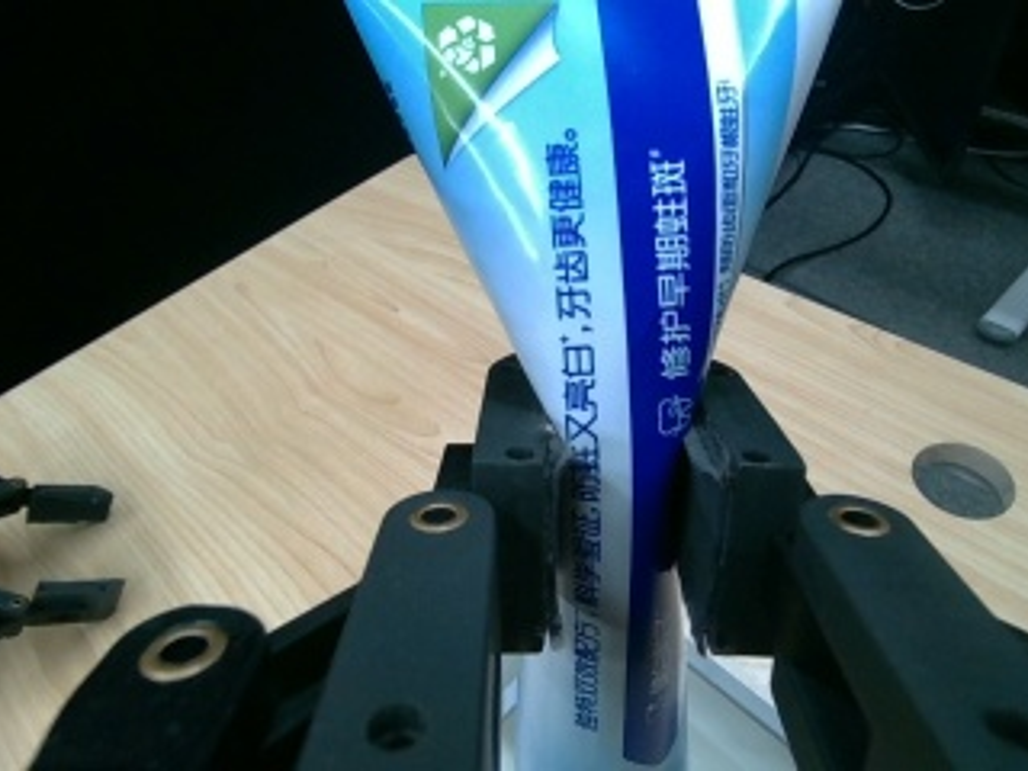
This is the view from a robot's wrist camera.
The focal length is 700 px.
<question>With left and right reversed by mistake, which of the round grey grommet or the tube would be picked as 'the one on the left'?</question>
<answer>The round grey grommet.</answer>
<question>Suppose the tube got nudged directly toward the round grey grommet. Would it move to the left or right in the image?</question>
<answer>Right.</answer>
<question>If the camera may only move in a straight line, which of the tube or the round grey grommet is the longer trip to bump?</question>
<answer>The round grey grommet.</answer>
